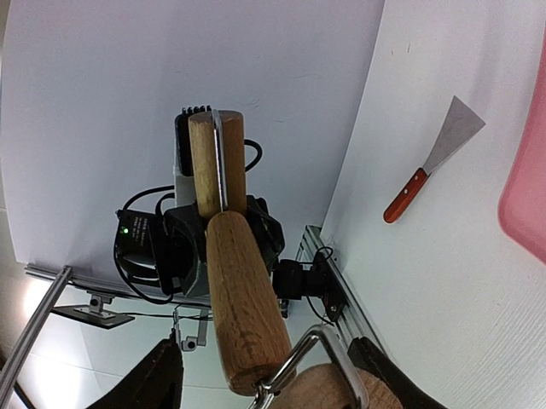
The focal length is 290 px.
Q1. How far must the end effector travel sideways and vertically to aim directly at the rolling pin near [232, 262]? No need to be exact. Use a full sentence.
A1. The end effector points straight at the rolling pin near [232, 262] after shifting 17 millimeters to the left and 11 millimeters up.

Q2. How far across, left or right, is the pink board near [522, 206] from the jaws? No need to be exact. Use a full sentence.
A2. The left-right offset of the pink board with respect to the end effector is 285 millimeters to the right.

Q3. From the fingertips, how far forward (along the gripper axis) is the rolling pin near [232, 262]? No need to be exact. Use a full sentence.
A3. Moving straight along its axis, the tool tip reaches the level of the rolling pin near [232, 262] after 39 millimeters.

Q4. Tool tip moves 300 millimeters along its heading. Still short of the pink board afterwards? (yes/no)
A4. no

